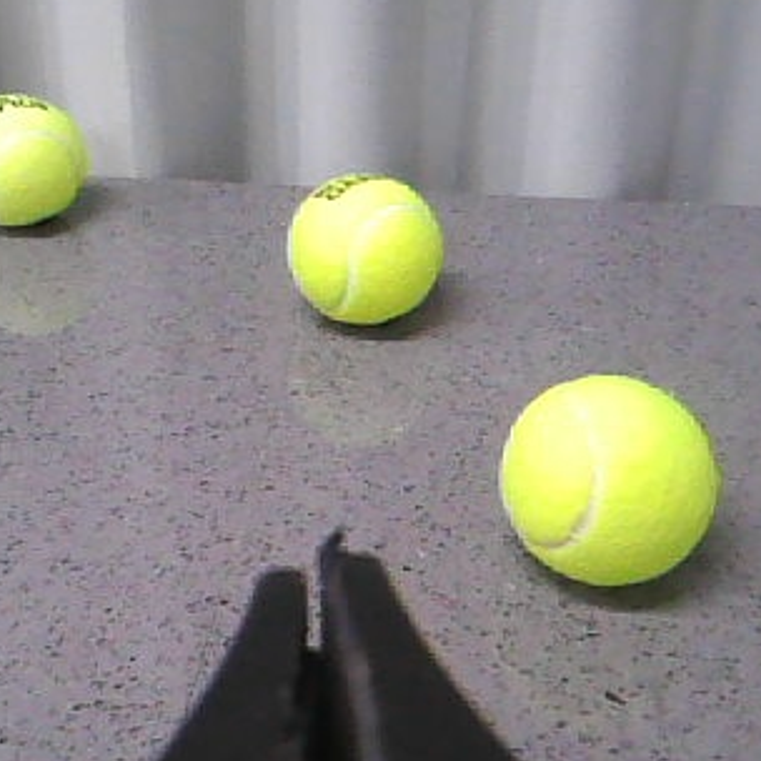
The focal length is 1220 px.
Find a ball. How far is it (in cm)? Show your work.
Pixel: (612, 471)
Edges: (501, 480), (719, 480)
Size in the image = 719 - 501 = 218 px
Real size: about 6.6 cm
Distance = focal length * real size / size in the image = 1220 * 6.6 / 218 = 36.9 cm
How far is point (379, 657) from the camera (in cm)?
9.4
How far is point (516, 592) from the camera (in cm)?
39.2
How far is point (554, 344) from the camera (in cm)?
53.2
